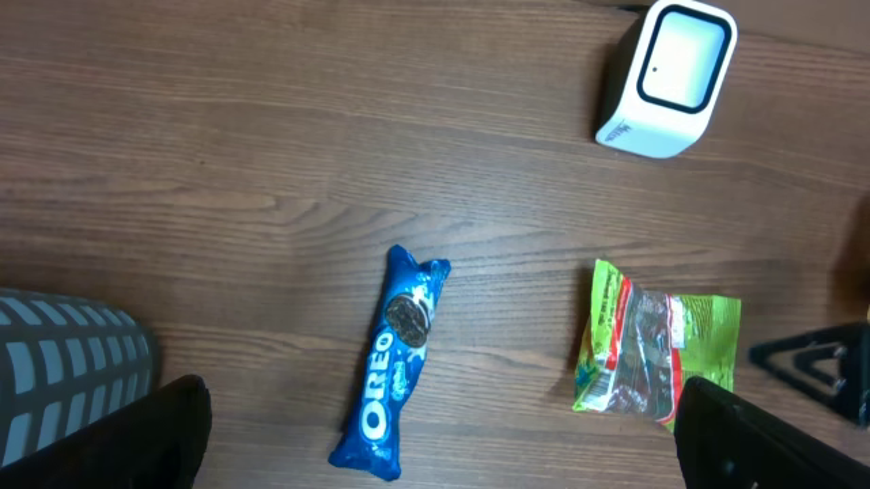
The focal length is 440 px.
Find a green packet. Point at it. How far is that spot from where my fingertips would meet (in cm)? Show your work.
Where the fingertips would meet: at (432, 402), depth ~ 9.5 cm
Green packet: at (659, 337), depth ~ 42.0 cm
Forward = object depth - fingertip depth = 42.0 - 9.5 = 32.5 cm
Right of the fingertips ~ 21.4 cm
Down from the fingertips ~ 5.3 cm
Distance = sqrt(forward**2 + right**2 + down**2) = sqrt(32.5**2 + 21.4**2 + 5.3**2) = 39.3 cm
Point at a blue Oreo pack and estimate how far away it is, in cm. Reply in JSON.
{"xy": [367, 450], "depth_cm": 35.9}
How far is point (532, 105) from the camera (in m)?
0.46
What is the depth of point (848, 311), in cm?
47.8
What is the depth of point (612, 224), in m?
0.45
